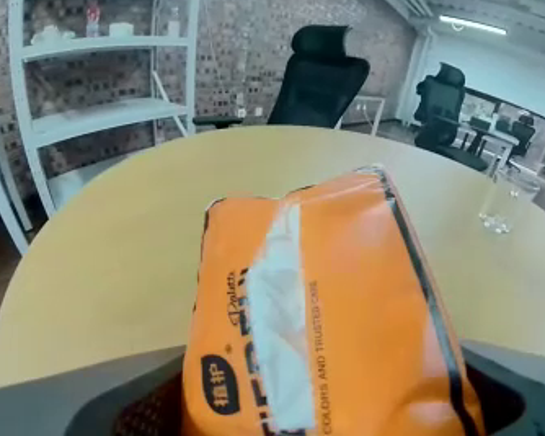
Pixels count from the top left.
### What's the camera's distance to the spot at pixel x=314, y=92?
99.4 centimeters.

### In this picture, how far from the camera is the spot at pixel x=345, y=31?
79.6 centimeters.

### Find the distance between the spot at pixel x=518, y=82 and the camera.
308.0 centimeters.

